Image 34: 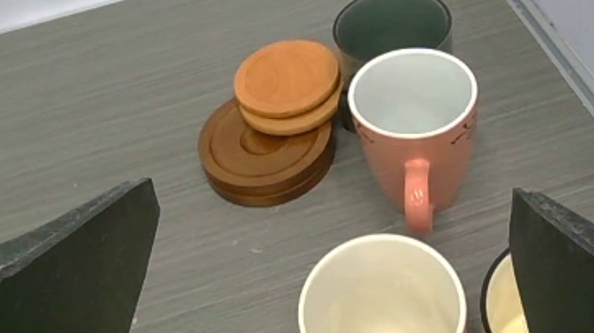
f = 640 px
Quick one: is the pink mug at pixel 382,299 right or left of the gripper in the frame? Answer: right
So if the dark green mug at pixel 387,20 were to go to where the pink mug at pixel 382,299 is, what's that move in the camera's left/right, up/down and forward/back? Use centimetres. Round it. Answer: 1 to the left; 18 down; 15 back
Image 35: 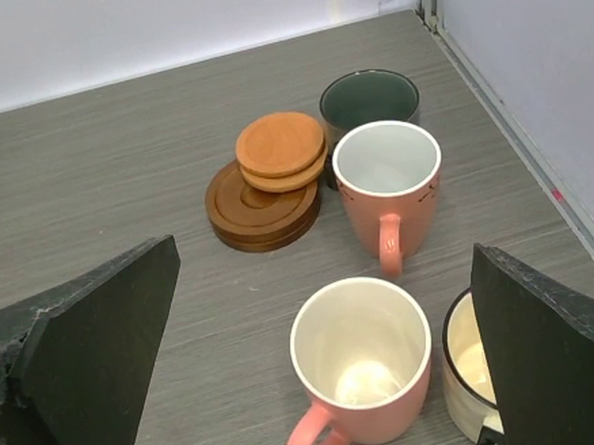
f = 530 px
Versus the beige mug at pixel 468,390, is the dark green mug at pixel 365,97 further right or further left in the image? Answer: left
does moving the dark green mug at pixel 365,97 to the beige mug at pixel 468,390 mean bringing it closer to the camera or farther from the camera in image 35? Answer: closer
